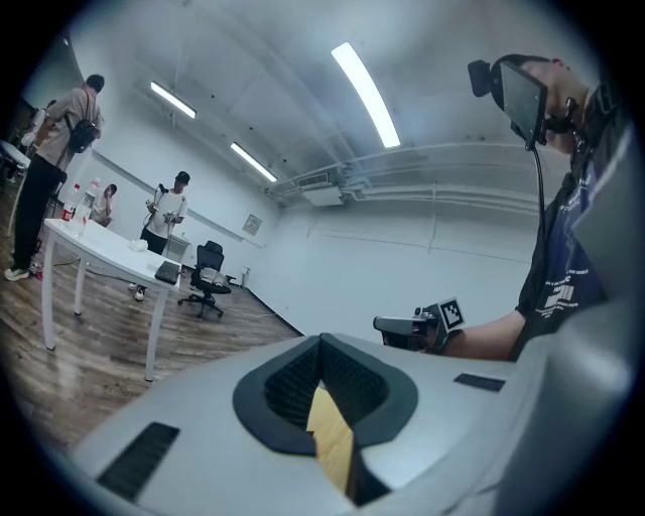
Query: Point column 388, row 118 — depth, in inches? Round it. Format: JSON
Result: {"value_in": 49}
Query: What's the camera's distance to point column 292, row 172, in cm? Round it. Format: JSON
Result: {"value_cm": 385}
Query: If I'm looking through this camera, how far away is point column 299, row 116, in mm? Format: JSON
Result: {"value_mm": 2233}
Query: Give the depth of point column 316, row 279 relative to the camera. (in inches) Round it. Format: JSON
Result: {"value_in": 126}
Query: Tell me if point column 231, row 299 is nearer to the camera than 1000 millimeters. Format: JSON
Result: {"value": false}
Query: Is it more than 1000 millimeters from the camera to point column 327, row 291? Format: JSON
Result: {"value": true}
